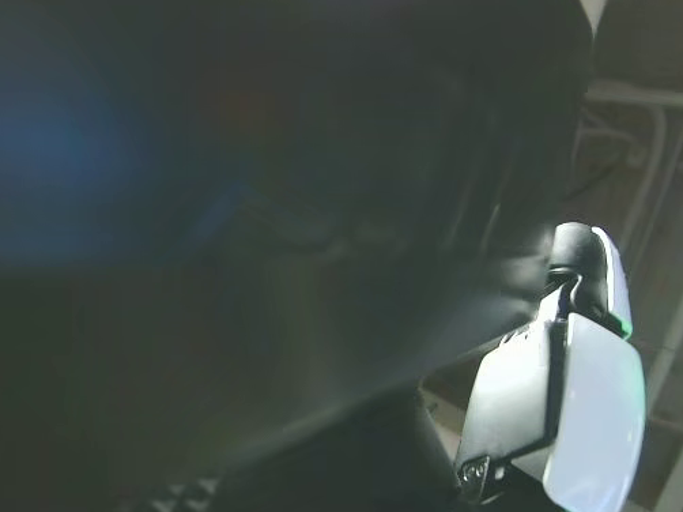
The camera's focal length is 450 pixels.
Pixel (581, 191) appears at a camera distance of 219.4 centimeters.
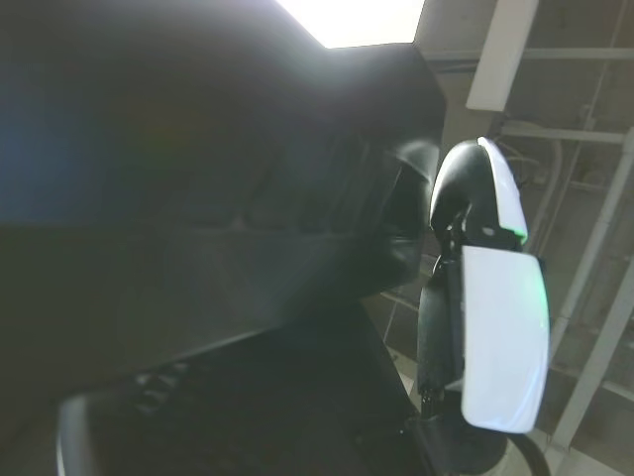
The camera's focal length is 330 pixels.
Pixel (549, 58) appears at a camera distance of 179.5 centimeters.
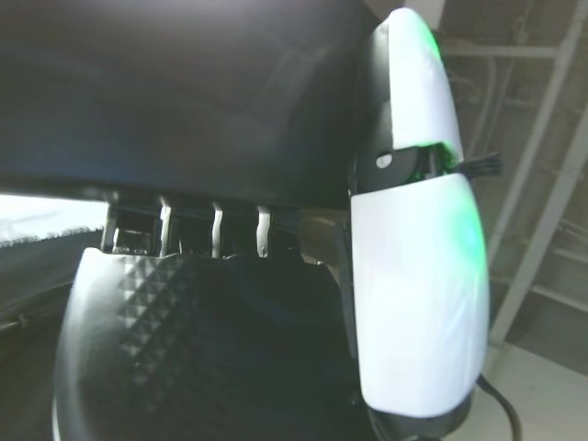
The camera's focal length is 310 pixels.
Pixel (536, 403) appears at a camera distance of 208.6 centimeters.
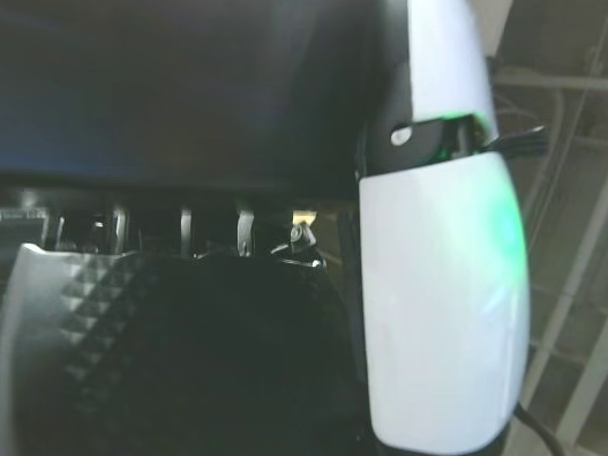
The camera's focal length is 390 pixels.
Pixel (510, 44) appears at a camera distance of 200.1 centimeters.
